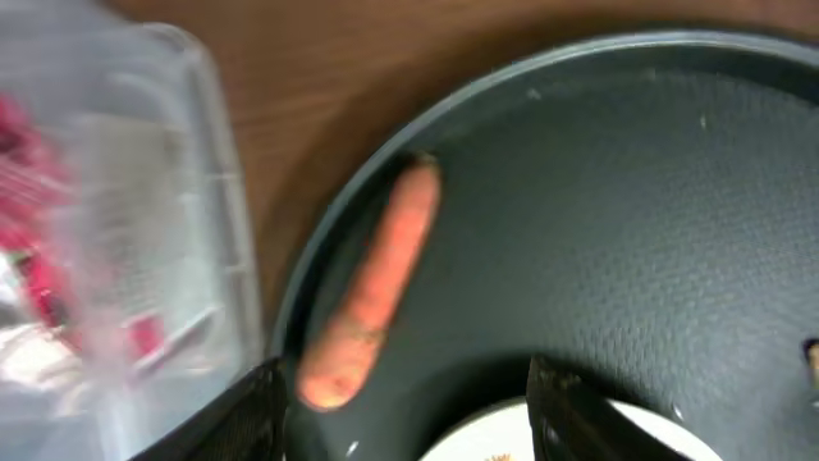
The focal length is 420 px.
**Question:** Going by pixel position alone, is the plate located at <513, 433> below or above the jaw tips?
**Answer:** Below

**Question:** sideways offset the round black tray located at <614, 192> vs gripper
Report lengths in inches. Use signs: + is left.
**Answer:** -3.9

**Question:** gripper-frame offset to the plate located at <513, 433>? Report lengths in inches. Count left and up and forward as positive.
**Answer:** -2.1, -4.4, +2.9

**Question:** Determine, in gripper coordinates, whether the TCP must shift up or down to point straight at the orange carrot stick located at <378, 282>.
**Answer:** down

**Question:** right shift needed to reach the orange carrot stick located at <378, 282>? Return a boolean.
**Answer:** False

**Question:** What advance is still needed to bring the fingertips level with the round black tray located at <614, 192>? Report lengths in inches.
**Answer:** 4.6

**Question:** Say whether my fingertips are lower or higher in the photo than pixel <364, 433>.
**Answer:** Higher

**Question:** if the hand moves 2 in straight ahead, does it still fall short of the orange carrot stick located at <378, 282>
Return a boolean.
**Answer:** True

